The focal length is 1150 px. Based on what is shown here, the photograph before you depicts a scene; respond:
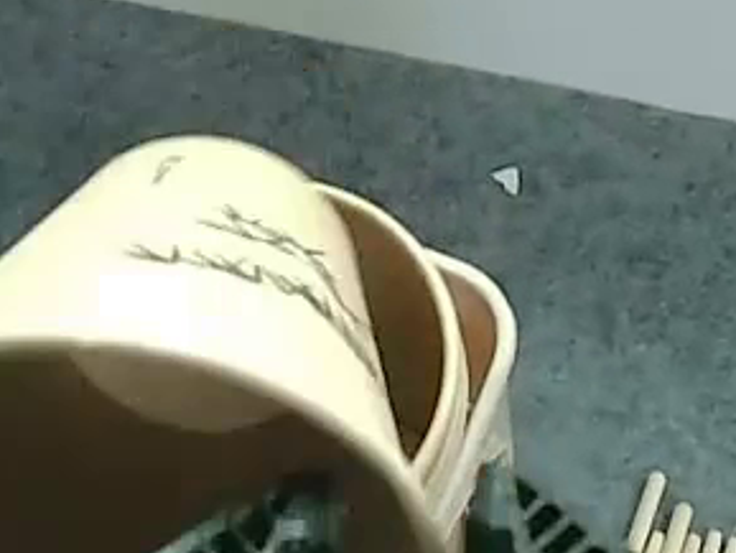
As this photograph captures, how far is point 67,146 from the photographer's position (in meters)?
0.472

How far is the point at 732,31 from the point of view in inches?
16.54

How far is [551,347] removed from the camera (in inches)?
15.48

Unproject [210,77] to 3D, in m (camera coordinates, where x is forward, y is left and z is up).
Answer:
(0.485, 0.066, 0.083)

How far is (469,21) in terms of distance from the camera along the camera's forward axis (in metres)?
0.459

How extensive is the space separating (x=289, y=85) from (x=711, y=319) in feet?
0.650

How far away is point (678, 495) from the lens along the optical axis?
1.174ft

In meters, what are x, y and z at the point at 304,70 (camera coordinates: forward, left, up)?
(0.482, 0.027, 0.086)

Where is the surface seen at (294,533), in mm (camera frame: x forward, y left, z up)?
(117, 7, -26)

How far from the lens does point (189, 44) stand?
0.497 meters

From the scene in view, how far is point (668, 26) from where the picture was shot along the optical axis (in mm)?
428

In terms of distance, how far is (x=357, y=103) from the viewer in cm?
46.8

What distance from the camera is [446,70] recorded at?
47.1 cm
